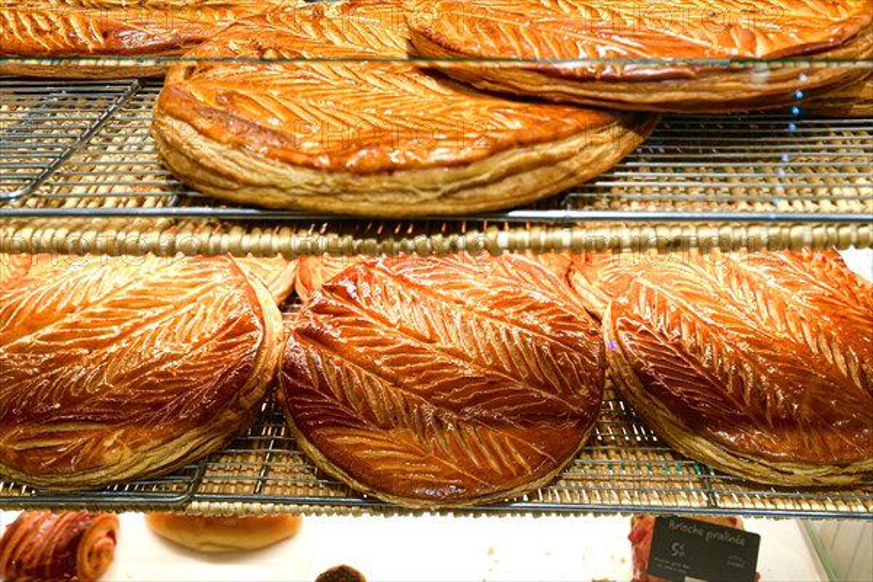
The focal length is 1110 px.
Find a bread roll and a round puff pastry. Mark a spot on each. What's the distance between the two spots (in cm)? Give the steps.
Bread roll: at (224, 530), depth: about 102.2 cm
Round puff pastry: at (444, 377), depth: about 82.9 cm
Difference in the image plane: about 25.4 cm
Depth difference = 102.2 - 82.9 = 19.3 cm
Straight-line distance = sqrt(difference in the image plane^2 + depth difference^2) = sqrt(25.4^2 + 19.3^2) = 31.9 cm
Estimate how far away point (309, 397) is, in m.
0.823
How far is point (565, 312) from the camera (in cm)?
86.9
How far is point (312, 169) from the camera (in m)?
0.681
